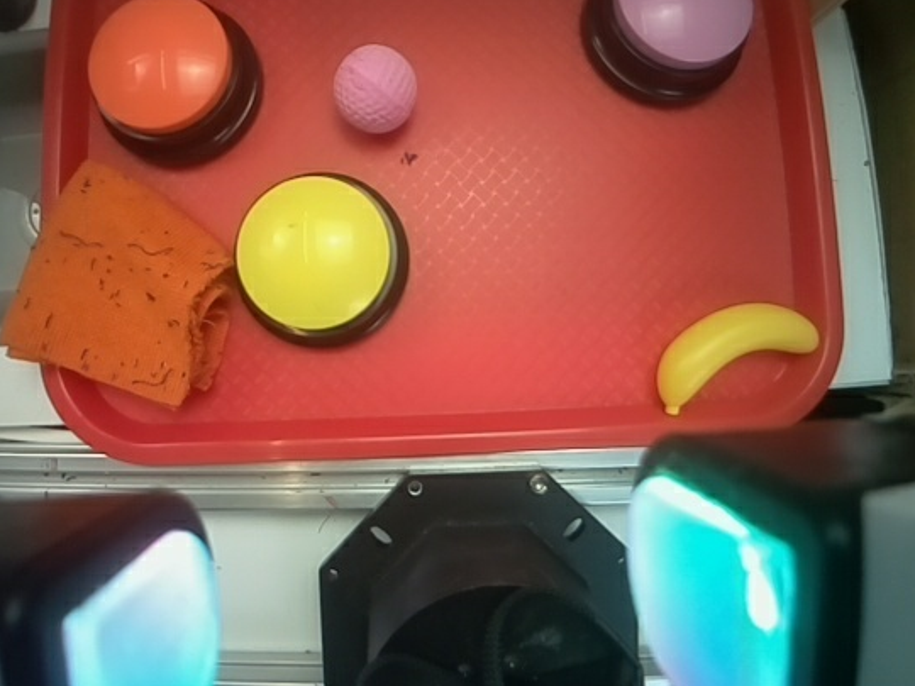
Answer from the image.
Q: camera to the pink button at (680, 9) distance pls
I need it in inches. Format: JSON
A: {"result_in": 10.2}
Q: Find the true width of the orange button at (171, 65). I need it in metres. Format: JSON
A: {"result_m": 0.070}
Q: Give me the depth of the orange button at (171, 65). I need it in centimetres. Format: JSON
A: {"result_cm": 25.5}
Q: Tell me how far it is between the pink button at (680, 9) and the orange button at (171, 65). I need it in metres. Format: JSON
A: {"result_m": 0.244}
